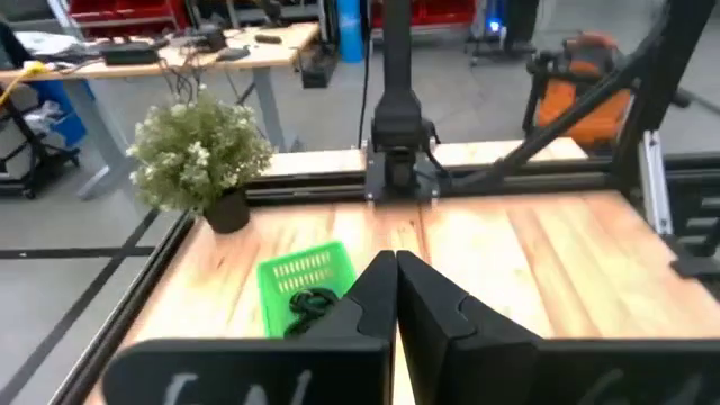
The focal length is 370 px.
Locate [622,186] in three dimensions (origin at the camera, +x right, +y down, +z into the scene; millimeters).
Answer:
(436, -33, 606)

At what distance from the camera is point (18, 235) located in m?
2.02

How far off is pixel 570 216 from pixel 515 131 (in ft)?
6.97

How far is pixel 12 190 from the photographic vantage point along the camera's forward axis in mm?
2291

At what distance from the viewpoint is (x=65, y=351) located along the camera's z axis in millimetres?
1414

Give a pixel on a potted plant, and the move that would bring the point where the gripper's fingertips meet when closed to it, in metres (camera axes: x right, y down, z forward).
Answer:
(200, 159), offset (-0.221, -0.080, 0.363)

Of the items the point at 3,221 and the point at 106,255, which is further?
the point at 3,221

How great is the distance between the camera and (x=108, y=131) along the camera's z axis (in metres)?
2.42

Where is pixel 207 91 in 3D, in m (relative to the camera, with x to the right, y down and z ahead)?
(-0.231, -0.170, 0.539)

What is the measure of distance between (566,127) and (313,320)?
456 mm

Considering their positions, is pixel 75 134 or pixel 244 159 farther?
pixel 75 134

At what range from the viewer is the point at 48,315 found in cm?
156.4

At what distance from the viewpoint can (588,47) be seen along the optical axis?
2082 millimetres

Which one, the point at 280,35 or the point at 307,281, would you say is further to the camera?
the point at 280,35

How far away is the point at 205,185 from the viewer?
19.72 inches

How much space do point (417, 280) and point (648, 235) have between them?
1.961 feet

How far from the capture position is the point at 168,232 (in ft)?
1.98

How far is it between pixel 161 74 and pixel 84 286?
3.475ft
